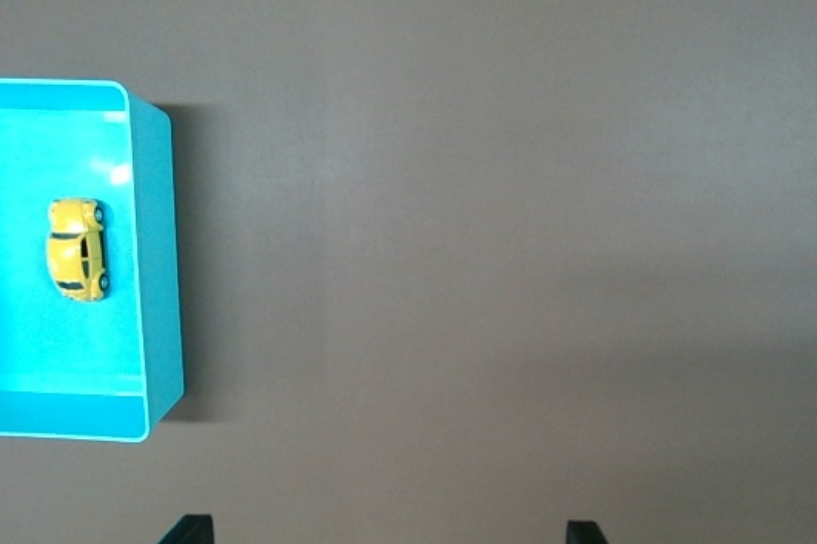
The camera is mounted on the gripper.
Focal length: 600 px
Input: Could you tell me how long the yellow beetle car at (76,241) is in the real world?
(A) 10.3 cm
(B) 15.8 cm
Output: A
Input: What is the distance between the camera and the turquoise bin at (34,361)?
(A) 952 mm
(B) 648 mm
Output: B
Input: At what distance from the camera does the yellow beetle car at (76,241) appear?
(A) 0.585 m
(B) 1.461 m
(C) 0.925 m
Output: A
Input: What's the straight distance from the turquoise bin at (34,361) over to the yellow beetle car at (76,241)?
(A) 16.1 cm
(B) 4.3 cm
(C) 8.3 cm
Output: A
